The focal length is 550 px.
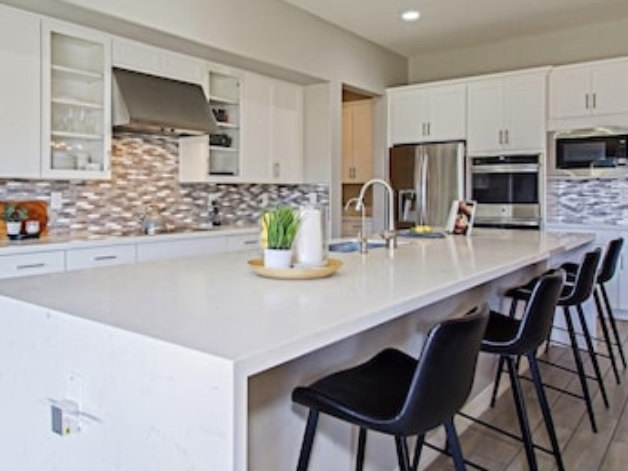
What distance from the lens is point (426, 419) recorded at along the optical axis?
4.72ft

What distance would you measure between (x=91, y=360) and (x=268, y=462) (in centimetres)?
62

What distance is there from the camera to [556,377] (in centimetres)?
371

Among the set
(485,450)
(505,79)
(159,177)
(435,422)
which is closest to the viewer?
(435,422)

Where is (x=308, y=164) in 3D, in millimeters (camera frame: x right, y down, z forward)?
(-72, -756, 5699)

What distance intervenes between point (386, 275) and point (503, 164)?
427cm

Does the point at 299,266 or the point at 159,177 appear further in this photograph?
the point at 159,177

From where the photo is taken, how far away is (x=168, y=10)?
12.3ft

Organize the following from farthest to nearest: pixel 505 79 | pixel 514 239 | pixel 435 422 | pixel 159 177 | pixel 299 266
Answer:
pixel 505 79 > pixel 159 177 > pixel 514 239 > pixel 299 266 > pixel 435 422

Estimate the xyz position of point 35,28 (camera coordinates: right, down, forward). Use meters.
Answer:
(-1.78, -1.32, 3.28)

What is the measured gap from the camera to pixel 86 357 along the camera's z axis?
1.27m

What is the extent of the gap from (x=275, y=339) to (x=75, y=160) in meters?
3.11

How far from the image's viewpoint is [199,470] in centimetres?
107

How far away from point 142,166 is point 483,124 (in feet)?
11.9

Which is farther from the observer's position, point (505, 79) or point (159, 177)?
point (505, 79)

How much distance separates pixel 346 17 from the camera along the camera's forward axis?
5261 millimetres

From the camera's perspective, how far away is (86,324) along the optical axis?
126cm

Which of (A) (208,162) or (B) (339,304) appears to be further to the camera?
(A) (208,162)

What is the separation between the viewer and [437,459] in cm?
256

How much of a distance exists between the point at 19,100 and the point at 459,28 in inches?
172

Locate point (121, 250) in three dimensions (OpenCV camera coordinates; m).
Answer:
(-1.32, 0.09, 3.64)

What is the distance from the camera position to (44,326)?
1.37m

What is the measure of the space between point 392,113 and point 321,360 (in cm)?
509
